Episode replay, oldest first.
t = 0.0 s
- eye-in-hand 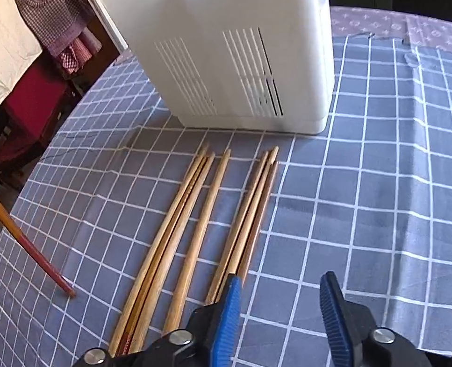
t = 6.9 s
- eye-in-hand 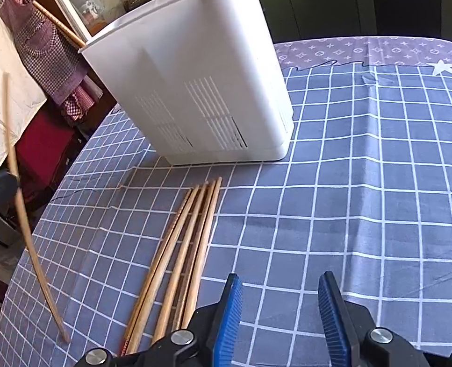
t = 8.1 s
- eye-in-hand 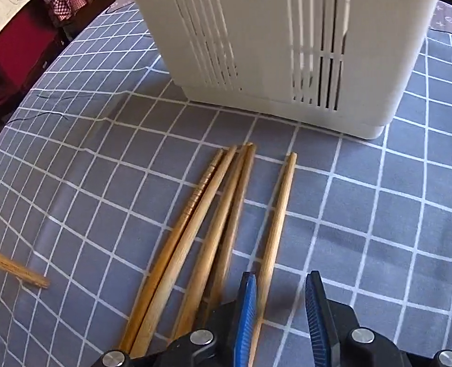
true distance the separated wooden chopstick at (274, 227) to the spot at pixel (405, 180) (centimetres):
7.6
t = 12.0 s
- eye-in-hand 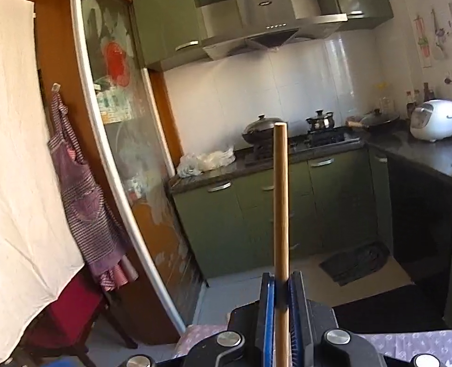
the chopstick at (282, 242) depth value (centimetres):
12.7
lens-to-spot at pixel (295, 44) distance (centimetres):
199.3
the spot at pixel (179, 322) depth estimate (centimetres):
138.8
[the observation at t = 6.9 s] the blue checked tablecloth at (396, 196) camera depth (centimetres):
17.9
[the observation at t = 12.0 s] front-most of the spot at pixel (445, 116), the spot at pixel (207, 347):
spot at pixel (207, 347)
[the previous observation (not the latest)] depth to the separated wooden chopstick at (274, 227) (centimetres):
13.6
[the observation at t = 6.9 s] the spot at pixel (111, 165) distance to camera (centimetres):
37.0
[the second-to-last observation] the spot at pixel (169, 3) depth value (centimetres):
11.5
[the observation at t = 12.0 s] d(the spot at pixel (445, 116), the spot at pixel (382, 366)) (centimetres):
156.8
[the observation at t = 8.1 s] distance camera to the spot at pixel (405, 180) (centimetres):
13.3
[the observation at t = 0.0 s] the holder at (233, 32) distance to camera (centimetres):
15.0
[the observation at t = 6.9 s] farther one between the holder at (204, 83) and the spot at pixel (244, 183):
spot at pixel (244, 183)
